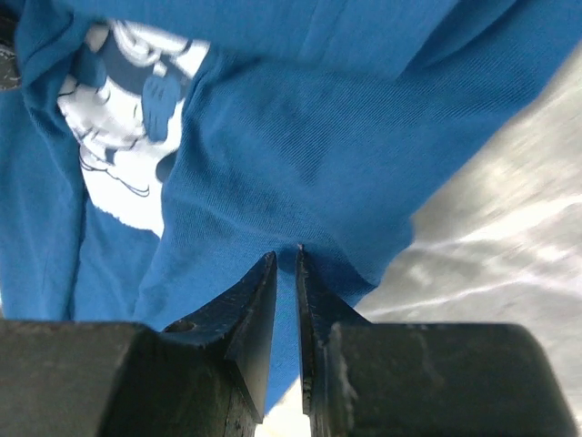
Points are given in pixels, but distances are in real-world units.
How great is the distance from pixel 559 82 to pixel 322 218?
77 mm

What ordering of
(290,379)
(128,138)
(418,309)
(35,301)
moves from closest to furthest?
(418,309), (128,138), (290,379), (35,301)

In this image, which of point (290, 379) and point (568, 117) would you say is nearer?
point (568, 117)

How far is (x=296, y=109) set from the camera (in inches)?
4.63

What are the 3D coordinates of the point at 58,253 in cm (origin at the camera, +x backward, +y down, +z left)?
(-23.8, 2.5, 16.1)

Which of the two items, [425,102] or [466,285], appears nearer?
[425,102]

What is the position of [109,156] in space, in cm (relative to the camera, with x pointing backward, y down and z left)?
(-16.7, -2.8, 8.9)

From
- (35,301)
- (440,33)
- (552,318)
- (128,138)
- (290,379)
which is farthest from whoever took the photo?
(35,301)

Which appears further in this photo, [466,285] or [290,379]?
[290,379]

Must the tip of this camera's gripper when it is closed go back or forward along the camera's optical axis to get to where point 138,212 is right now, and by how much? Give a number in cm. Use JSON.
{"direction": "forward", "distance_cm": 3.4}

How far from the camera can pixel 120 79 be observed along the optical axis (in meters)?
0.150

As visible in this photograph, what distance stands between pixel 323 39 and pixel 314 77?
0.54 inches

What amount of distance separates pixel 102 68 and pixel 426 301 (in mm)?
164

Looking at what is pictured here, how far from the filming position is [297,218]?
13.5 cm

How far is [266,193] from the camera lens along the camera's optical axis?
0.446ft

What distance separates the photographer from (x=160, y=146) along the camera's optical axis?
155mm

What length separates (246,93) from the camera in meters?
0.123

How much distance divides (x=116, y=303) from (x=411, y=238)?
0.207 m

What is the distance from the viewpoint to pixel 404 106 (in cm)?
10.2

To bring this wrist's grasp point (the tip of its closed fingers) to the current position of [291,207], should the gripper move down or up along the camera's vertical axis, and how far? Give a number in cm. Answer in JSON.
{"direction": "up", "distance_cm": 2.2}

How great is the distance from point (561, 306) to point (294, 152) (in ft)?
0.324

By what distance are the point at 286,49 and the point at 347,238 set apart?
0.213ft

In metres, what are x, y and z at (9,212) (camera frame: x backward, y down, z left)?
(-0.239, -0.003, 0.195)

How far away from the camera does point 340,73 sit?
0.353 feet

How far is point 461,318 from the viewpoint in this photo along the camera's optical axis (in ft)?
0.424

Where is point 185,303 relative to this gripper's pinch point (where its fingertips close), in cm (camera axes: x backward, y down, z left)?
(-4.3, 2.8, 5.5)

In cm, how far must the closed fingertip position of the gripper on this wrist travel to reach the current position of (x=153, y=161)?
7.4
